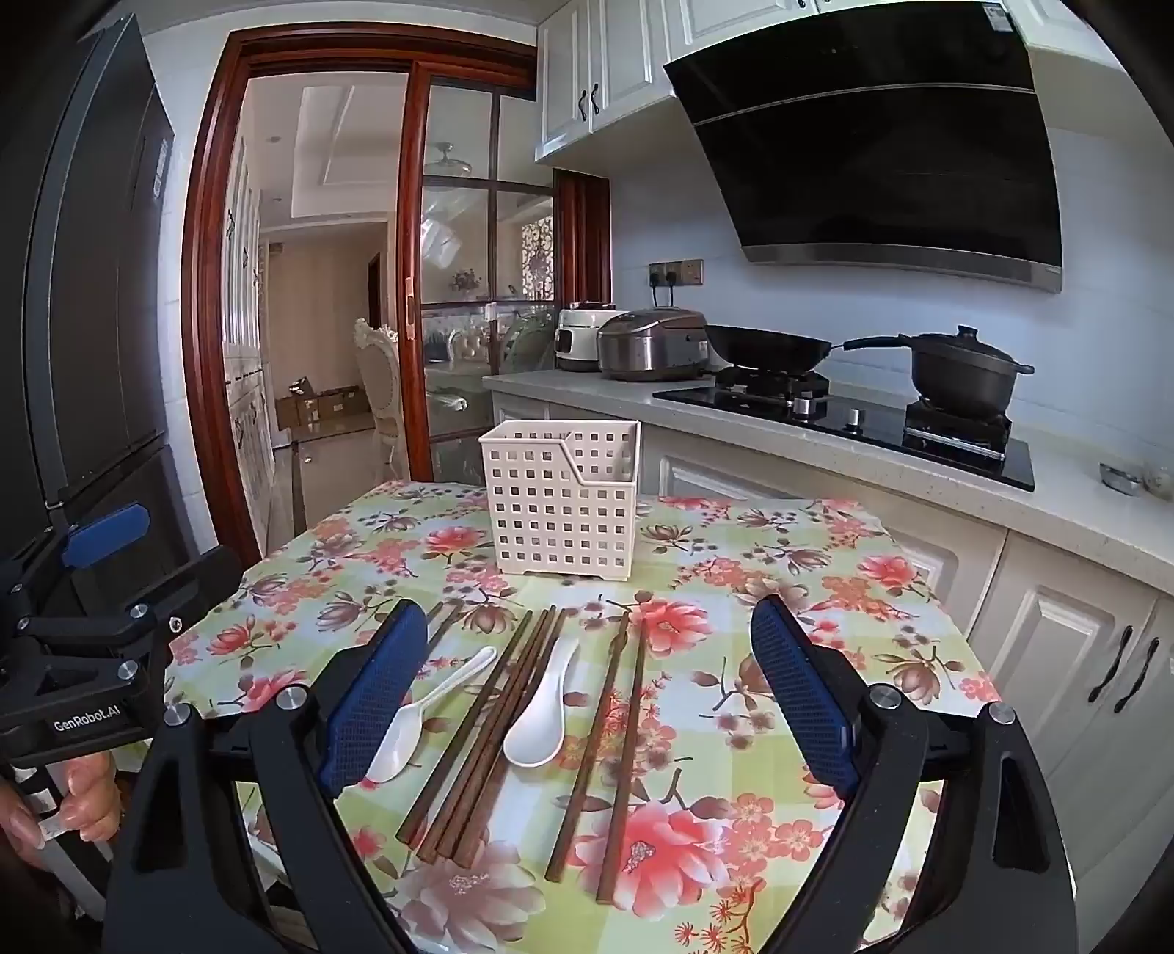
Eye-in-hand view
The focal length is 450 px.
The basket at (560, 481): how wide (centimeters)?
Probably around 14.5 centimeters.
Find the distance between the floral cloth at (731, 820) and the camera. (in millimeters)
Roughly 201 millimeters from the viewpoint.
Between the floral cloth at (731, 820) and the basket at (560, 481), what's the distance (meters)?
Roughly 0.320 meters.
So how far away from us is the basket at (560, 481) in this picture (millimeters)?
It's about 427 millimeters away.
